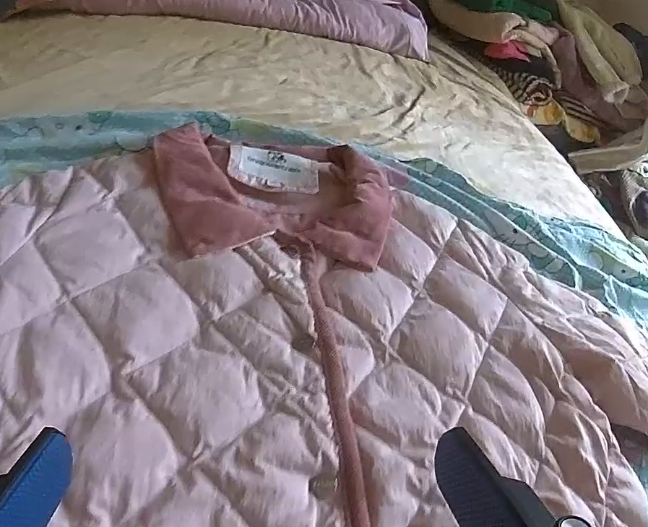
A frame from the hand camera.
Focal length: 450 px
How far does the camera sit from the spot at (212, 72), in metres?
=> Around 0.689 m.
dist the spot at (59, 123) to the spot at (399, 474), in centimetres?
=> approx 49.8 cm
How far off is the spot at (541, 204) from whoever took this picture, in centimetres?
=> I'd estimate 67.2 cm.
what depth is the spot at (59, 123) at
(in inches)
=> Looks like 17.2 in.
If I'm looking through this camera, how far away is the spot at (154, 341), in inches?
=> Approximately 10.1 in.
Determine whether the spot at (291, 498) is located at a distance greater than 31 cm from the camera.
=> No
